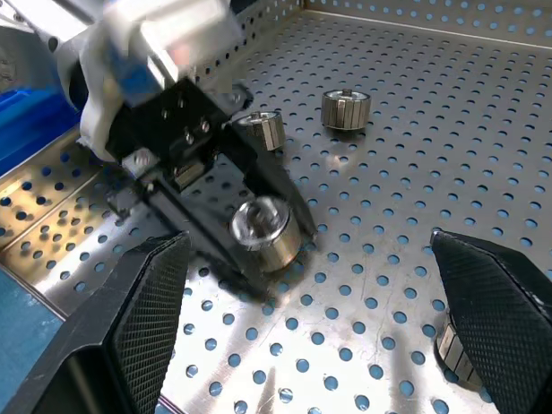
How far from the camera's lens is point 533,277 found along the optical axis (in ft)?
0.230

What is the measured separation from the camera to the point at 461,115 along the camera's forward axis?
0.269 m

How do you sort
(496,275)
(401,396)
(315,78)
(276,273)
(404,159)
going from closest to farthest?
(496,275) < (401,396) < (276,273) < (404,159) < (315,78)

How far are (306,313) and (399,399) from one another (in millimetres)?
57

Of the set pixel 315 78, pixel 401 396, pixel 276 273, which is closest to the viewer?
pixel 401 396

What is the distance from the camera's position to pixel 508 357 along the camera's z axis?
69 mm

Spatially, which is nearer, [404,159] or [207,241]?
[207,241]

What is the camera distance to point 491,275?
7.6 cm

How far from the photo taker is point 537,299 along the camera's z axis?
6.4 cm

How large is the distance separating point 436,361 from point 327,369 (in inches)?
2.02

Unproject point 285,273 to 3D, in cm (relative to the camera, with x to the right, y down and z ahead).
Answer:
(0.5, 3.8, 19.8)

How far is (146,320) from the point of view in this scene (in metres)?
0.068

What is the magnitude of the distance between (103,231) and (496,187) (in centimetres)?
25.7

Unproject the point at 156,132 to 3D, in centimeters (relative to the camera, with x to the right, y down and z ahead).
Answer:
(-5.7, -3.6, 16.5)

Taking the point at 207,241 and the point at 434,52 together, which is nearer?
the point at 207,241

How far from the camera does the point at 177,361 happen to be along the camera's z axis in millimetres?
173

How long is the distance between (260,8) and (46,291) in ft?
1.075

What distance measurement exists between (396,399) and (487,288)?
0.103 metres

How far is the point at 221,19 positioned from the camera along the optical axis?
117 mm

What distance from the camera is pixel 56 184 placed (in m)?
0.245

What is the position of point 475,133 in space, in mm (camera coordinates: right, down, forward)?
(145, -54, 254)

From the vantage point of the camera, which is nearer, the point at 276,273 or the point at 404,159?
the point at 276,273

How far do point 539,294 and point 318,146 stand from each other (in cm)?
20.8
